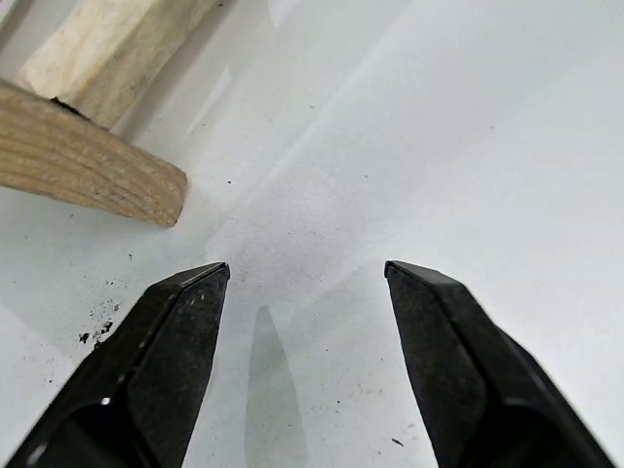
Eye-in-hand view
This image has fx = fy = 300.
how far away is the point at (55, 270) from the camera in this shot It's roughly 0.138 m from the lens.
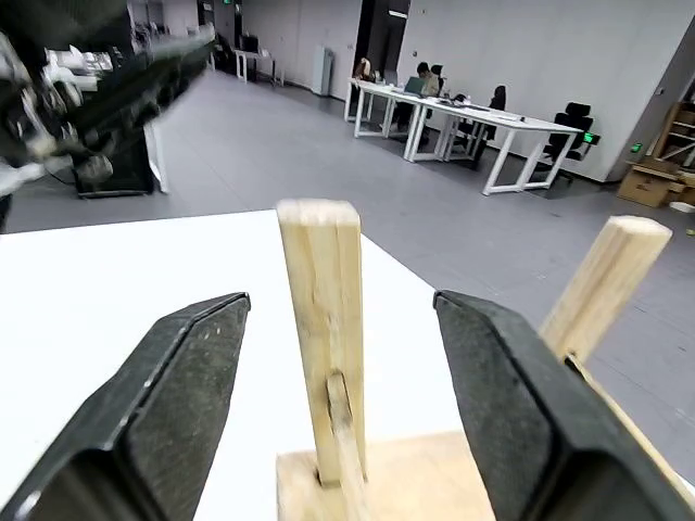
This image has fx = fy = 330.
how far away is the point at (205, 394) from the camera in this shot It's roughly 0.073 m from the lens.
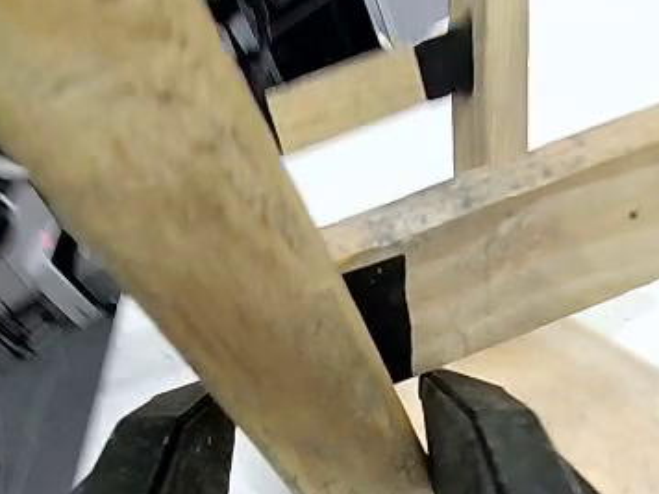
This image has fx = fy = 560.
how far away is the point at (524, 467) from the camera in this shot It's roughly 0.061 m from the lens.
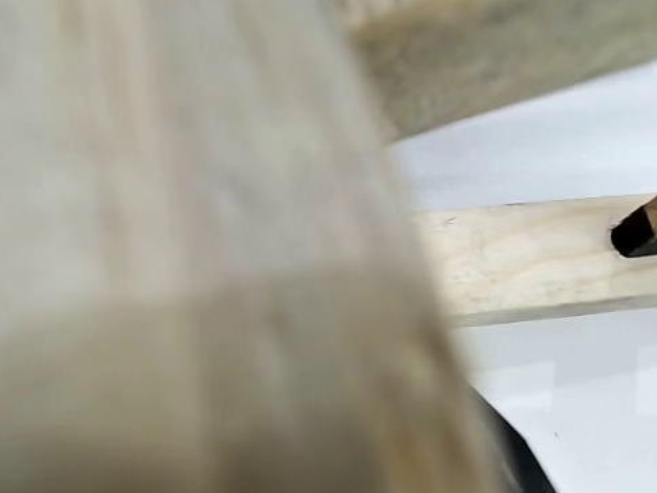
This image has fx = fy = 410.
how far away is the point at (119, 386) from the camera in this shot It's roughly 0.058 m from the lens.
